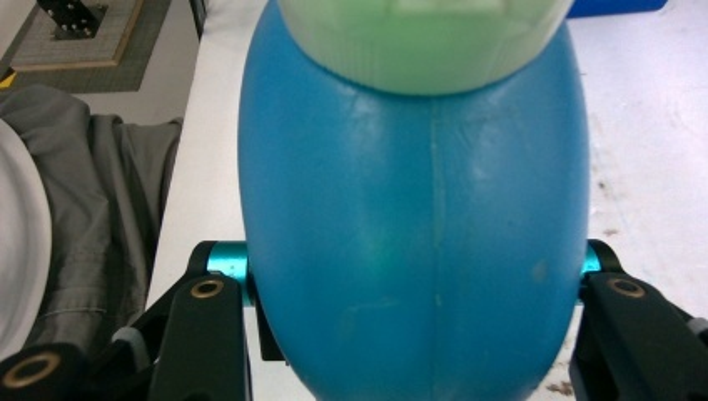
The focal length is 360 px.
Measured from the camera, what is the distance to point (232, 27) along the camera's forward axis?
334 mm

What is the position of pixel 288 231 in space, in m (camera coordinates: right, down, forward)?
(-0.010, 0.005, 0.053)

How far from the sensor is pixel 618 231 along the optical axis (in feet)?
0.71

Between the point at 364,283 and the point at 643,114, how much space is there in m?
0.29

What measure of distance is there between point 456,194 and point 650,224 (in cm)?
23.7

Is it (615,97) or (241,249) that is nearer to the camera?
(241,249)

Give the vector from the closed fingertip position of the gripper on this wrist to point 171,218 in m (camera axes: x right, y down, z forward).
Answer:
(-0.136, 0.006, 0.141)

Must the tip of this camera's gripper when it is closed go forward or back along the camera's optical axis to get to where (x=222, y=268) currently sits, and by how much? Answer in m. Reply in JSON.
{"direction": "back", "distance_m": 0.032}

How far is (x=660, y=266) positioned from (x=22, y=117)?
0.47 metres

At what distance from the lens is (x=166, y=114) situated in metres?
1.19

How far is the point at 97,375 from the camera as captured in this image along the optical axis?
0.05 m

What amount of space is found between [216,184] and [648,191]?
28.6 cm

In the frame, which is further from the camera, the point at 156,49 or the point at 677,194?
the point at 156,49

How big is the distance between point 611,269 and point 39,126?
38.8 centimetres

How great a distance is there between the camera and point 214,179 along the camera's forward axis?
26.3cm

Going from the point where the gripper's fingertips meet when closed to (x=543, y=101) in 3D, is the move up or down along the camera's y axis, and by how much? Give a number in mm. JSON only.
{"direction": "up", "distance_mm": 20}

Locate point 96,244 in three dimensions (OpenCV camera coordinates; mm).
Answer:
(-193, 33, 270)

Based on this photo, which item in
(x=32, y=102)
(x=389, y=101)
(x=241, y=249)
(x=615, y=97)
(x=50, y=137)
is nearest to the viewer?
(x=389, y=101)

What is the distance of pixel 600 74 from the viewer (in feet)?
0.88

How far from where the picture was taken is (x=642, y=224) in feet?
0.71

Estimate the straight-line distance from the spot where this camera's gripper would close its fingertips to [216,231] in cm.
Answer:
16.7

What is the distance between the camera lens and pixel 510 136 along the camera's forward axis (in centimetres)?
4.7

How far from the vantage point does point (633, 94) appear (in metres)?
0.26

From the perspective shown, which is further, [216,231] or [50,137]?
[50,137]

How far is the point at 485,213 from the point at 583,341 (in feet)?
0.13

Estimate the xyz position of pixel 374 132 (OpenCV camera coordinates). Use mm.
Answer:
(3, -9, 46)

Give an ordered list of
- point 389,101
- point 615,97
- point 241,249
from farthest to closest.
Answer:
point 615,97 > point 241,249 > point 389,101
